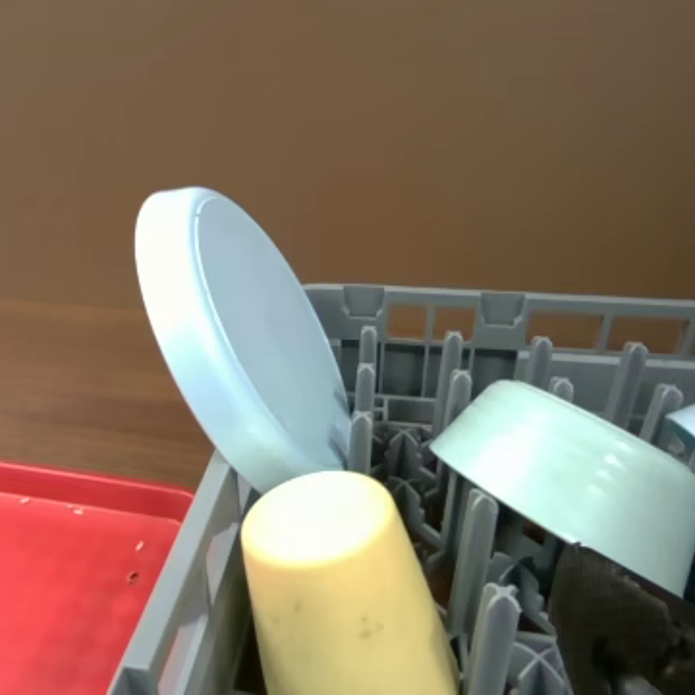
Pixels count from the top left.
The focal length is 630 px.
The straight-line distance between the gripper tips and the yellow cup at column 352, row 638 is 13 centimetres.
